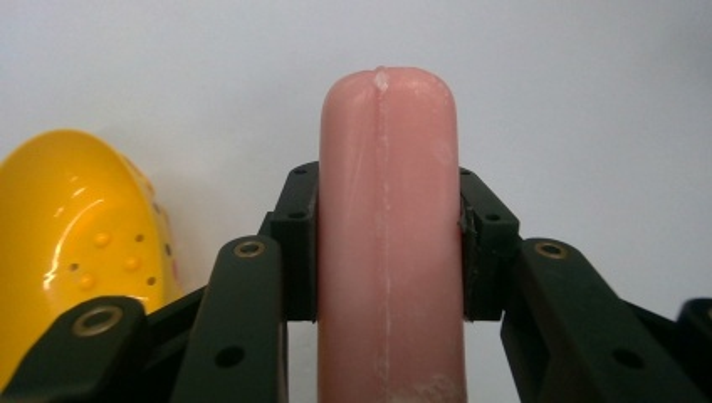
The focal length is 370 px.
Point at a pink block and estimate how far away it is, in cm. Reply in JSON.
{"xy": [392, 360], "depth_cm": 7.2}
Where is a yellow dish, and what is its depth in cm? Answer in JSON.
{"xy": [84, 237], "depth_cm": 18.0}
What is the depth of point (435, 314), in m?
0.07
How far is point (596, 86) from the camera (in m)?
0.27
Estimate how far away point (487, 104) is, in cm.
26.1
